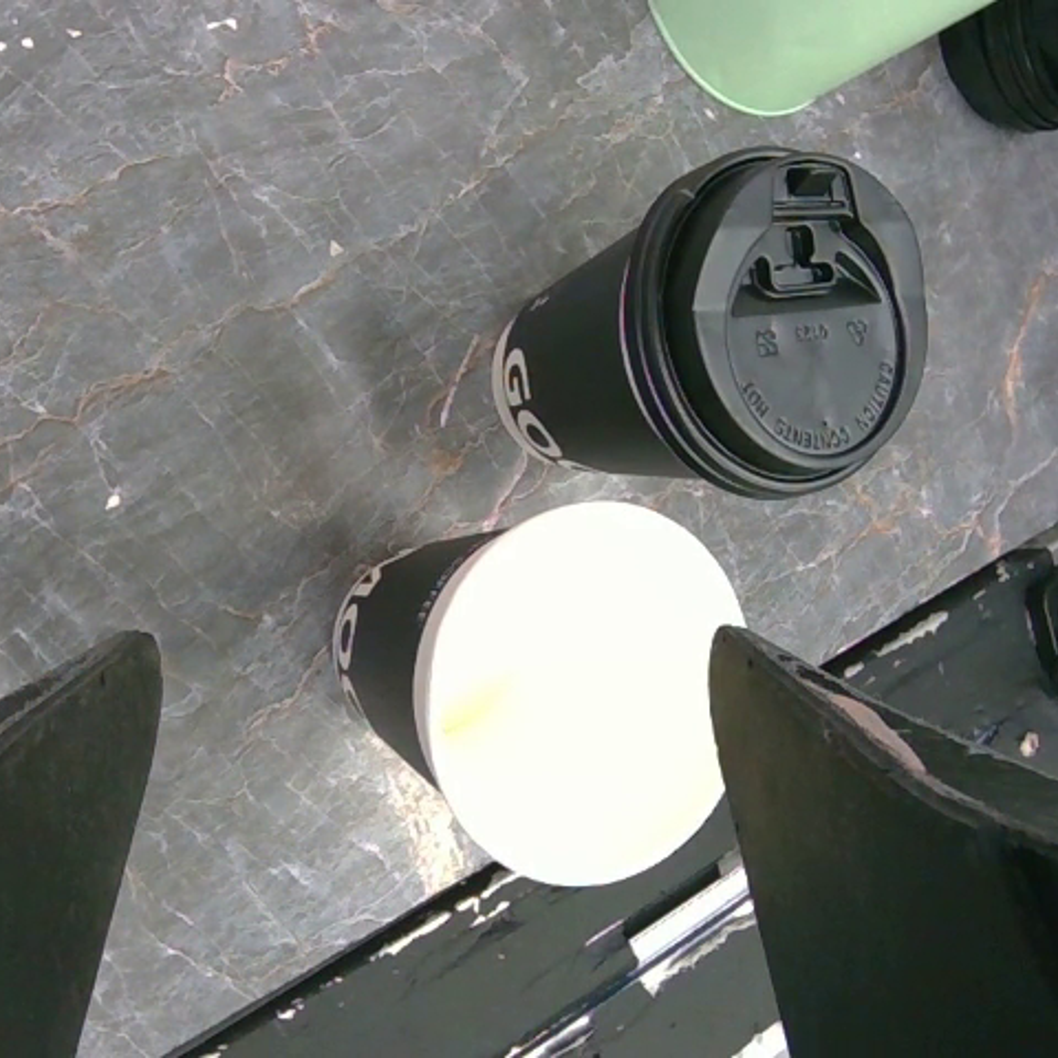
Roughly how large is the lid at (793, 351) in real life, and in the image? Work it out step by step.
True size ~ 7.8 cm
Opposite edges: (793, 155), (793, 479)
Size in the image = 479 - 155 = 324 px
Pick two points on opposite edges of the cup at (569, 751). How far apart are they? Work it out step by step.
True size ~ 8.4 cm
Opposite edges: (508, 532), (606, 882)
Size in the image = sqrt((606 - 508)**2 + (882 - 532)**2) = 363 px
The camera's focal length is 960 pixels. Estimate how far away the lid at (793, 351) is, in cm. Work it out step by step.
Distance = focal length * true size / size in the image = 960 * 7.8 / 324 = 23.1 cm
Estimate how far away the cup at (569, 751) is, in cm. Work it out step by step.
Distance = focal length * true size / size in the image = 960 * 8.4 / 363 = 22.2 cm
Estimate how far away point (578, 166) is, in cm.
34.6
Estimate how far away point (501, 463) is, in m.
0.333
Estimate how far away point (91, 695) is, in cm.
11.8
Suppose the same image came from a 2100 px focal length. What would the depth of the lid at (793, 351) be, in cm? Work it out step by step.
Distance = focal length * true size / size in the image = 2100 * 7.8 / 324 = 50.6 cm
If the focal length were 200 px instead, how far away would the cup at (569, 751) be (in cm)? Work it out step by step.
Distance = focal length * true size / size in the image = 200 * 8.4 / 363 = 4.6 cm
